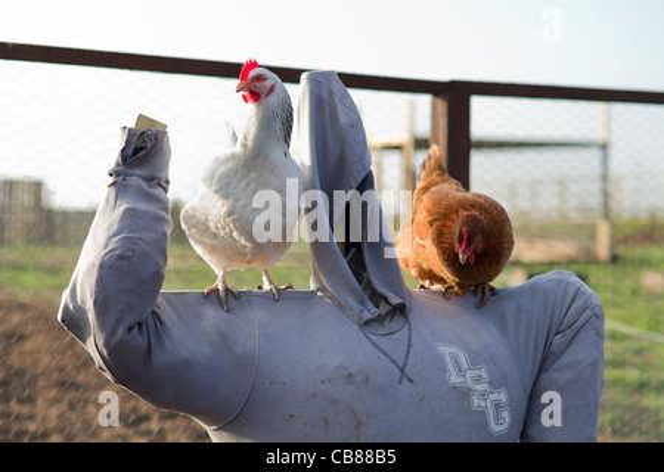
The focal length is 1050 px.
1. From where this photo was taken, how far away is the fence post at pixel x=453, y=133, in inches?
113.8 inches
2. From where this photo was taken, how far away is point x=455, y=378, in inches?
83.4 inches
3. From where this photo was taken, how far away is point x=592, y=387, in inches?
86.1 inches
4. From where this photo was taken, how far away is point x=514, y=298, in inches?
90.1 inches
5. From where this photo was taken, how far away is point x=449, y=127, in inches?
113.5 inches
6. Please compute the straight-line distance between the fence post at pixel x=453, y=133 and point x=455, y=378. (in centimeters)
96.4 centimeters
